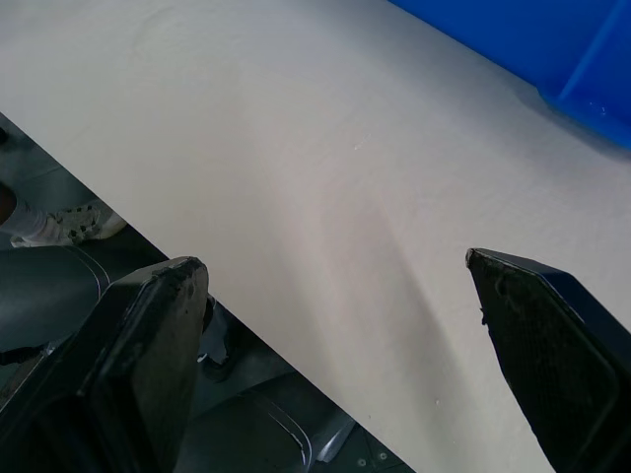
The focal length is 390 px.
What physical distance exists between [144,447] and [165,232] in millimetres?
140

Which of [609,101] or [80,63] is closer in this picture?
[609,101]

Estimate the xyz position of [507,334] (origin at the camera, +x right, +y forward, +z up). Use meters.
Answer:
(0.041, 0.082, -0.022)

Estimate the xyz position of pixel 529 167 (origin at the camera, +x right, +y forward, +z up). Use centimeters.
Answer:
(8.9, 15.8, 2.8)

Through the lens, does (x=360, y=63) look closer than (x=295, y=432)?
Yes

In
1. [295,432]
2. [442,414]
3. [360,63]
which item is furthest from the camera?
[295,432]

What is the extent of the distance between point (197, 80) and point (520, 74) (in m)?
0.164

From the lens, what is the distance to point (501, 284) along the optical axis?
0.275 feet

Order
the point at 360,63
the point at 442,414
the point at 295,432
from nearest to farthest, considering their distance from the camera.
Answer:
the point at 442,414 < the point at 360,63 < the point at 295,432

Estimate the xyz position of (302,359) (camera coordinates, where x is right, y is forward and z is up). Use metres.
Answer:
(-0.005, 0.157, -0.051)

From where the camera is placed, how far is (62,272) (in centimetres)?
35.1

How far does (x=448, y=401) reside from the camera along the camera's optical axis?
0.462 feet

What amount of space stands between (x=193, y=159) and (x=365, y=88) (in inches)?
3.71

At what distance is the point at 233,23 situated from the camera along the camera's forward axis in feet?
0.723

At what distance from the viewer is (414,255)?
159mm

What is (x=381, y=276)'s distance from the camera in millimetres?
160

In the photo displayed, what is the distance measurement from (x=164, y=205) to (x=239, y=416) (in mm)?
183

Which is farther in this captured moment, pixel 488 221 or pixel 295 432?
pixel 295 432

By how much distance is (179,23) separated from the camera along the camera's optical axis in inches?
9.04

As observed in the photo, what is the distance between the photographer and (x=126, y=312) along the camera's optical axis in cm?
6.3

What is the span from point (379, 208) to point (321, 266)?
0.117 ft

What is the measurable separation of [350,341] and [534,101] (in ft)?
0.431

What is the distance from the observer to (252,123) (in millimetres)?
199
